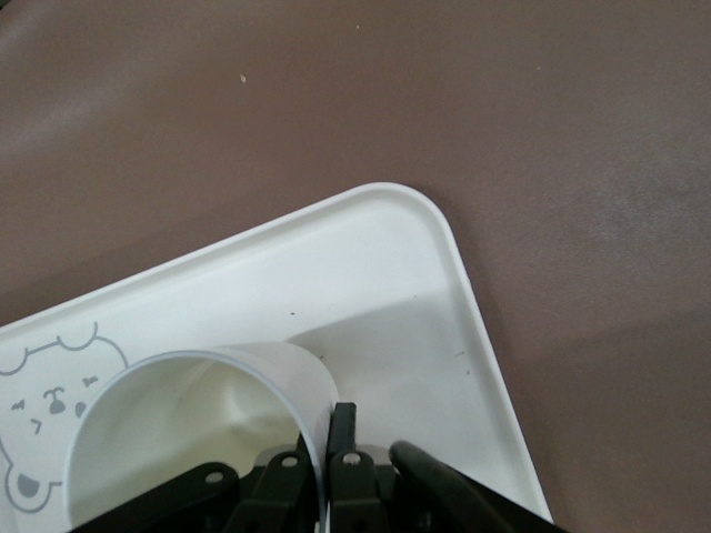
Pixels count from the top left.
Estimate the real-world distance between the tray at 389,278 and pixel 540,329. If it isn't there, say none.
Answer:
7.0 cm
Find the cup wall and give the pixel. If it isn't there, say none.
Answer:
190,433
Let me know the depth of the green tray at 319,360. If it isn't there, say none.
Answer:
none
